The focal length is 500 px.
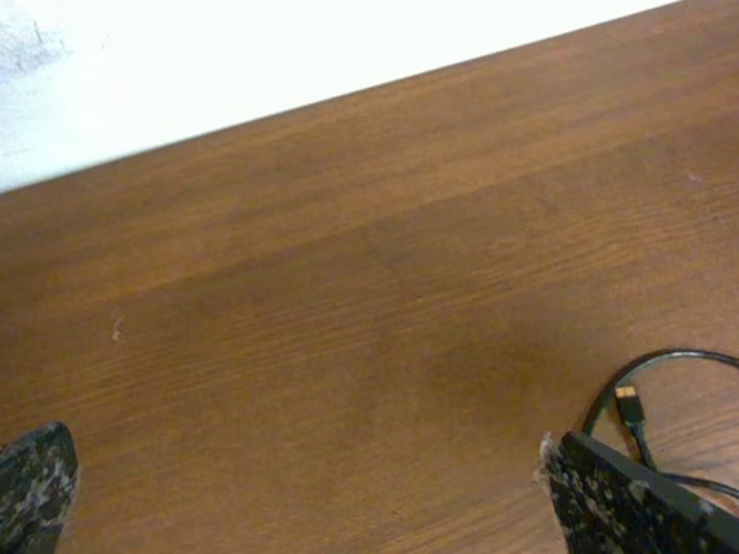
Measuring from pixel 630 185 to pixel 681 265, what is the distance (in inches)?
3.27

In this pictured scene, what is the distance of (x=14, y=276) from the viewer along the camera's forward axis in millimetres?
420

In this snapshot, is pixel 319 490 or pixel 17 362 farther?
pixel 17 362

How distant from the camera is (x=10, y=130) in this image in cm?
40.5

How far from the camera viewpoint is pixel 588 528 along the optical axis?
0.293ft

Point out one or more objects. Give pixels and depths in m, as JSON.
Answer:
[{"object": "white wall", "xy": [139, 77], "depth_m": 0.408}]

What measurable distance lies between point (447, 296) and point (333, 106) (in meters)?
0.23

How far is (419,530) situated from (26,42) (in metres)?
0.45

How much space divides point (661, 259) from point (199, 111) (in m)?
0.43

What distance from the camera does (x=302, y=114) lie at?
49.8cm

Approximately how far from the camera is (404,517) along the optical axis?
13.86 inches

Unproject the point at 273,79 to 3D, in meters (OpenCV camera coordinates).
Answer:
(-0.091, -0.186, 0.462)

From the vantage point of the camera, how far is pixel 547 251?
0.44 meters

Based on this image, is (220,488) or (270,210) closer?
(220,488)

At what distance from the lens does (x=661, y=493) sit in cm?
7.4

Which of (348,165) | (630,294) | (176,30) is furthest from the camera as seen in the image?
(348,165)

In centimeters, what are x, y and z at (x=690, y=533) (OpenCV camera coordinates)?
(4.1, 3.3, 6.8)

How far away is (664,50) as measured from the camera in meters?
0.54
